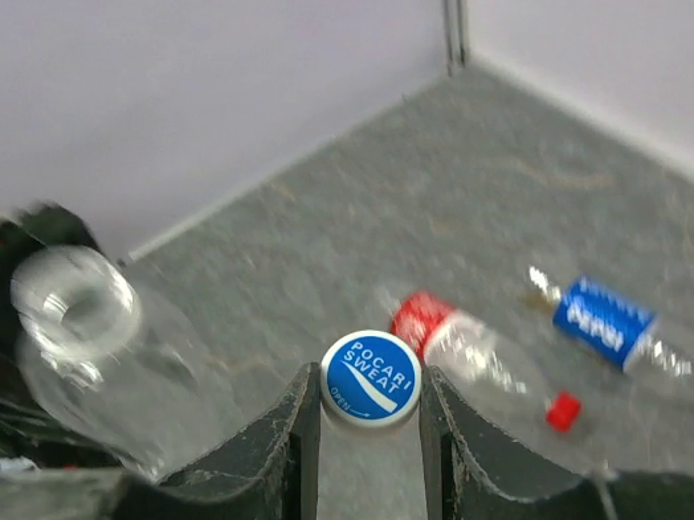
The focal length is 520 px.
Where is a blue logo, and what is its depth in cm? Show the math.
Pixel: (591, 314)
Edge pixels: (563, 295), (638, 341)
Size in pixels = √((638 - 563)² + (341 - 295)²) = 88 px
Physical size ≈ 7.5 cm
Distance from the camera = focal length · physical size / size in pixels = 520 · 7.5 / 88 = 44.3 cm
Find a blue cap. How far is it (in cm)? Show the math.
Pixel: (371, 368)
Edge pixels: (322, 380), (420, 380)
Size in pixels = 420 - 322 = 98 px
Physical size ≈ 2.7 cm
Distance from the camera = focal length · physical size / size in pixels = 520 · 2.7 / 98 = 14.3 cm
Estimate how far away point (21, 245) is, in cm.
23.2
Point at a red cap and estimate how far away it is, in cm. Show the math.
Pixel: (564, 408)
Edge pixels: (554, 427), (573, 395)
Size in pixels = √((573 - 554)² + (427 - 395)²) = 37 px
Physical size ≈ 3.1 cm
Distance from the camera = focal length · physical size / size in pixels = 520 · 3.1 / 37 = 43.6 cm
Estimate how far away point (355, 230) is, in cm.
66.8
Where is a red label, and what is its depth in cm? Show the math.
Pixel: (424, 311)
Edge pixels: (398, 308), (433, 330)
Size in pixels = √((433 - 398)² + (330 - 308)²) = 41 px
Physical size ≈ 4.2 cm
Distance from the camera = focal length · physical size / size in pixels = 520 · 4.2 / 41 = 53.3 cm
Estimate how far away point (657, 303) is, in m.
0.52
